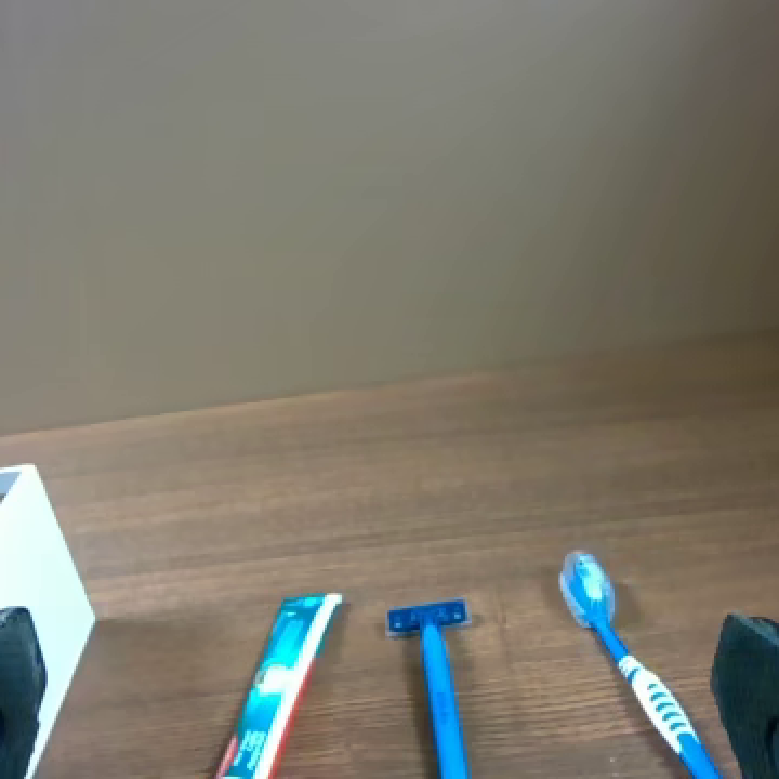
Give me the range from the camera to the toothpaste tube at (x=304, y=615). 356 millimeters
Is the blue toothbrush at (x=587, y=587) positioned to the left or right of the gripper in this frame? right
How far must you still advance to be level with the blue toothbrush at (x=587, y=587)? 199 millimeters
The blue razor at (x=429, y=617) within 120 millimeters of the fingers' ends? True or false? false
How big is the sideways gap from the hand to the toothpaste tube at (x=304, y=615), and which way? left 48 millimeters
